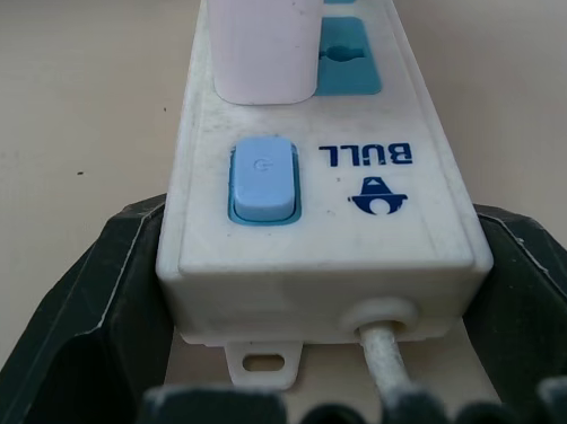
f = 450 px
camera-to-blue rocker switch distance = 3.2 inches.
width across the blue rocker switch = 0.4 inches.
